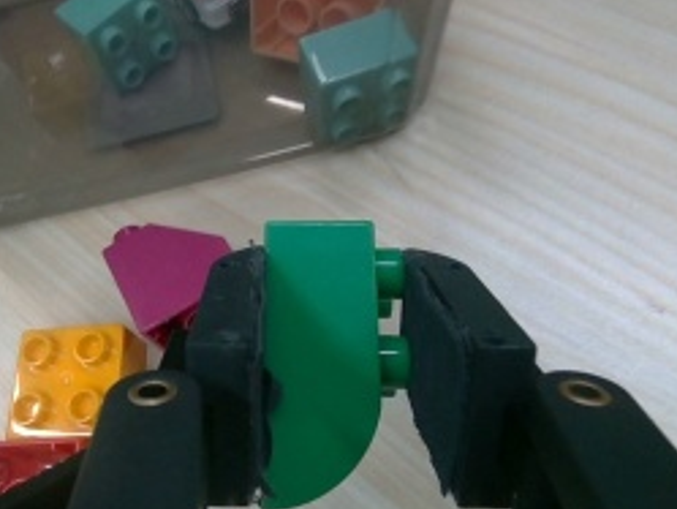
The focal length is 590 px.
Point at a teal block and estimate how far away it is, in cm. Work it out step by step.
Position in the image: (360, 55)
Edges: (304, 95), (414, 62)
Size in pixels = √((414 − 304)² + (95 − 62)²) = 115 px
Actual size ≈ 3.3 cm
Depth = focal length × actual size / size in pixels = 590 × 3.3 / 115 = 16.9 cm
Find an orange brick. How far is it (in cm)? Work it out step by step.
Position in the image: (74, 360)
Edges: (76, 327), (76, 436)
Size in pixels = 436 − 327 = 109 px
Actual size ≈ 3.0 cm
Depth = focal length × actual size / size in pixels = 590 × 3.0 / 109 = 16.2 cm
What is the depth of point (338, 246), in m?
0.099
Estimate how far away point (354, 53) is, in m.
0.161
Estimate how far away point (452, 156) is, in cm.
19.8
